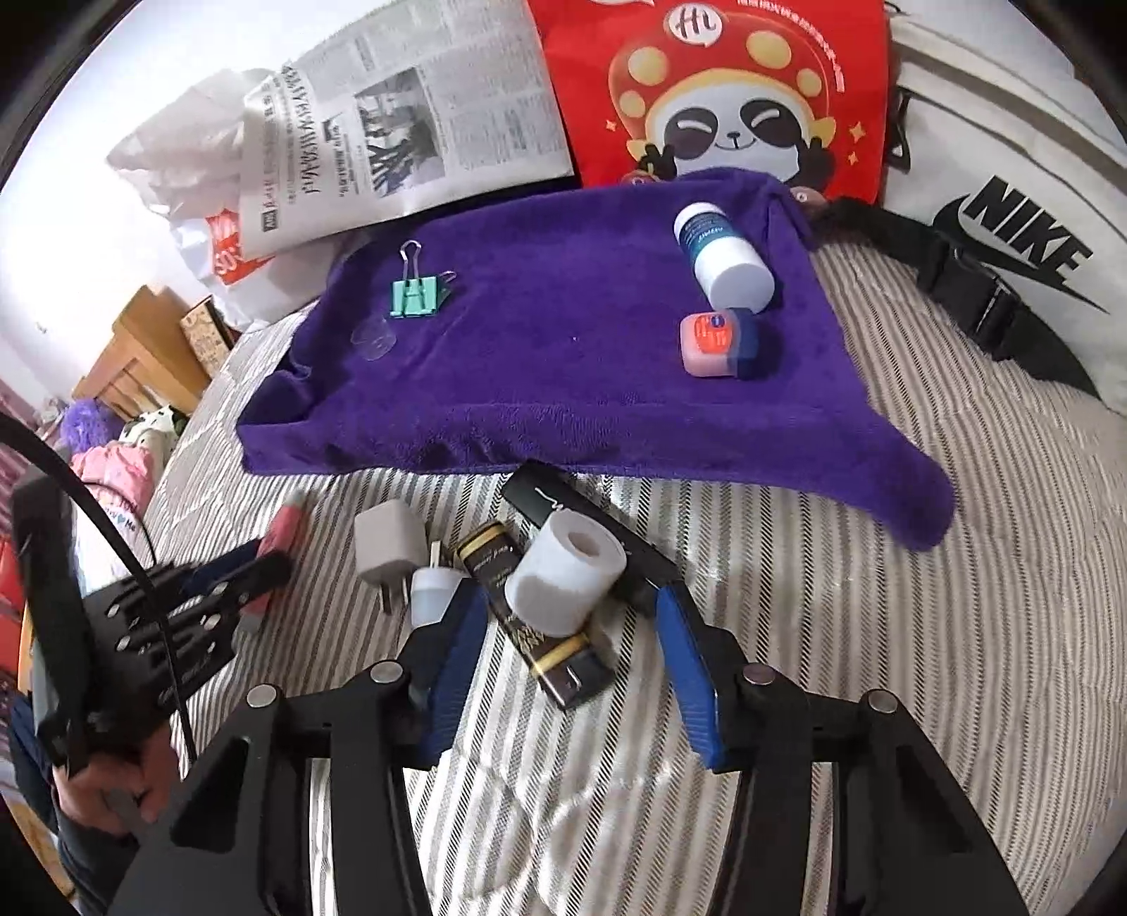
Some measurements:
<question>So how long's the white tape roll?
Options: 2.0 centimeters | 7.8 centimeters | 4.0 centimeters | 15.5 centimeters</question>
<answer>4.0 centimeters</answer>
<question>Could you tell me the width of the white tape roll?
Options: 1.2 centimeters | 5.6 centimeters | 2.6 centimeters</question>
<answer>2.6 centimeters</answer>
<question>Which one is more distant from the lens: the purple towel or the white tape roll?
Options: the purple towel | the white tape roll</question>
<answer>the purple towel</answer>
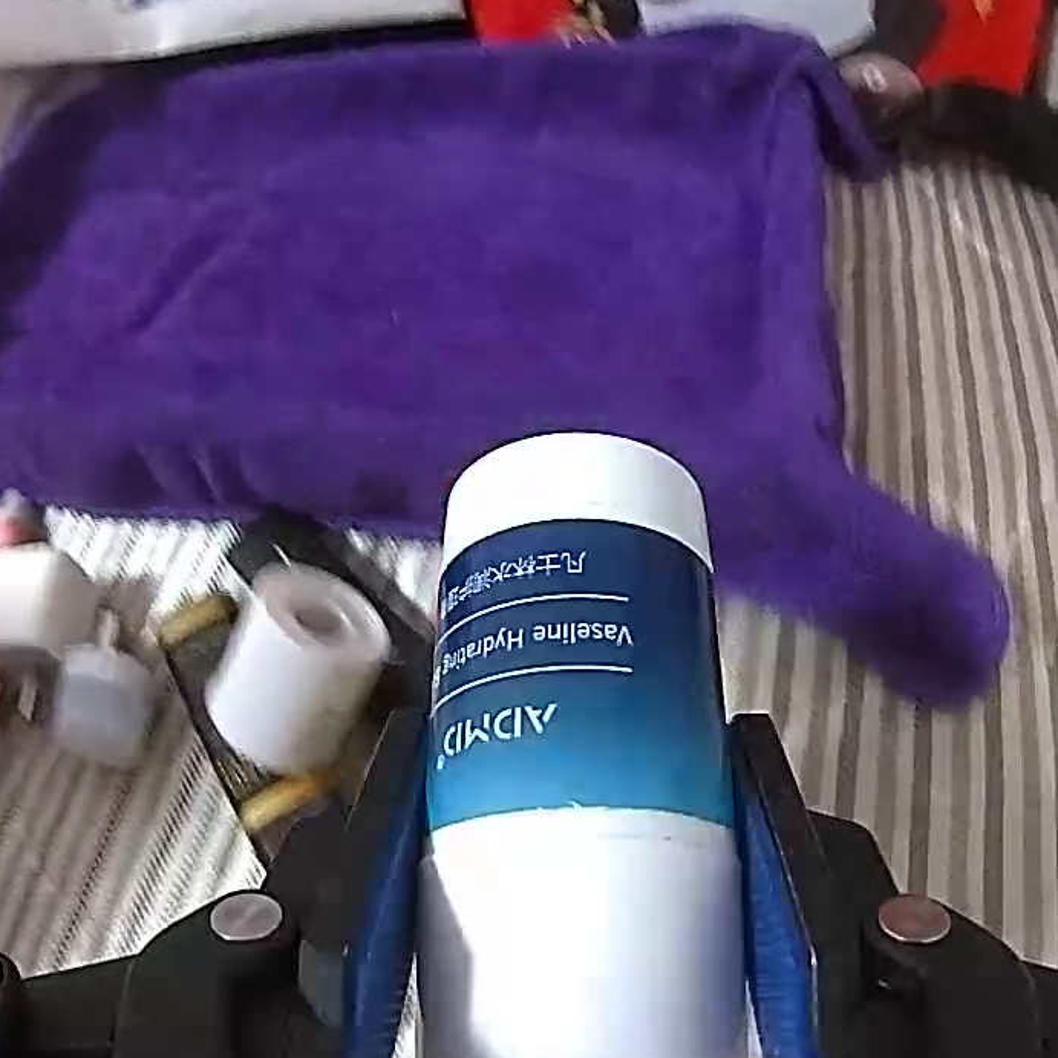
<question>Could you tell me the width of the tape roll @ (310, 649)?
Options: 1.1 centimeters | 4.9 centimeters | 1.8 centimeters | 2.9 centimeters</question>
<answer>2.9 centimeters</answer>
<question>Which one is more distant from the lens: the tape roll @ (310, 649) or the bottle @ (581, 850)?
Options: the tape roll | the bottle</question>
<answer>the tape roll</answer>
